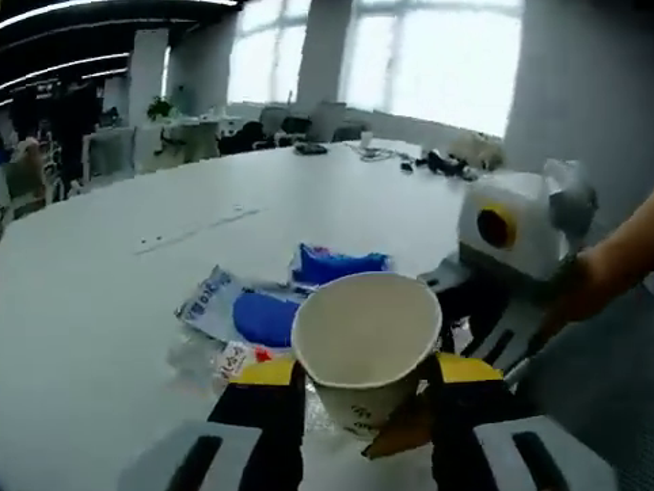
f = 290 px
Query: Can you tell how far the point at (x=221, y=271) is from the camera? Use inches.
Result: Approximately 14.8 in
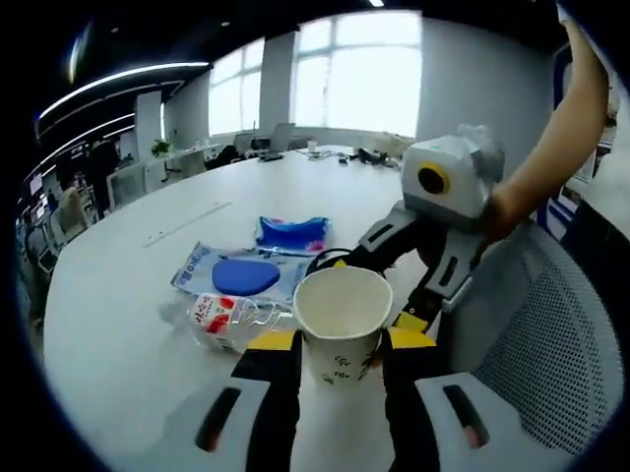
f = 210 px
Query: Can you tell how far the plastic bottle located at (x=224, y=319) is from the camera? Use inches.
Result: Approximately 6.5 in
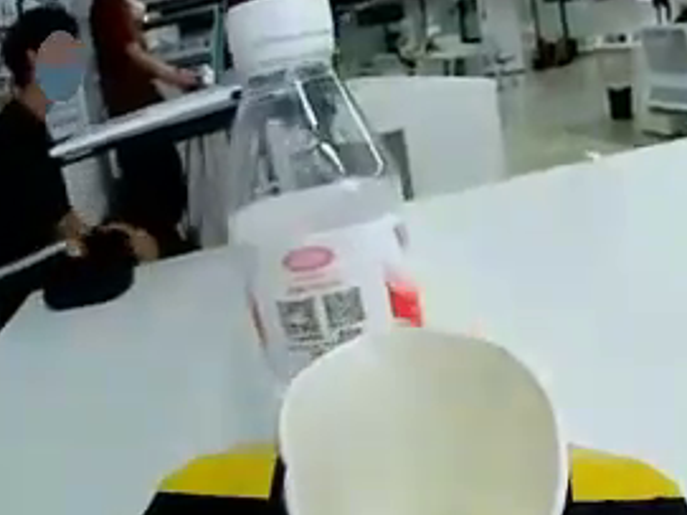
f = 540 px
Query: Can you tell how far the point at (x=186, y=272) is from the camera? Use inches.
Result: Approximately 18.8 in
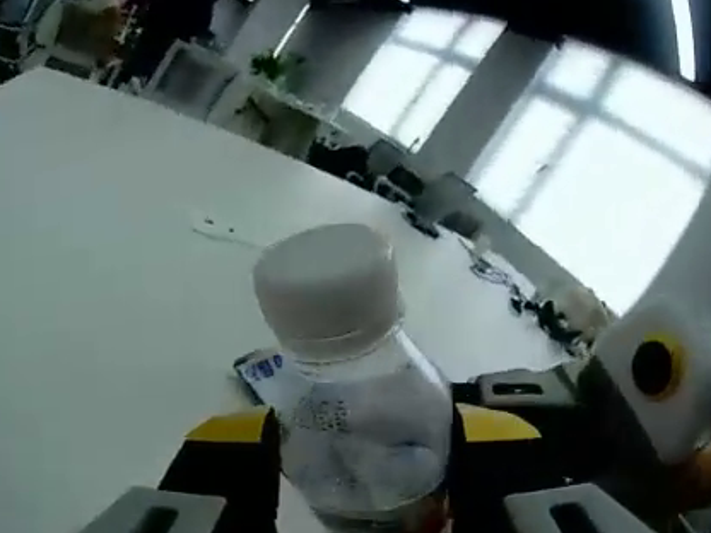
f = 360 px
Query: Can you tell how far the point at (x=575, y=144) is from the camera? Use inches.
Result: Approximately 88.5 in
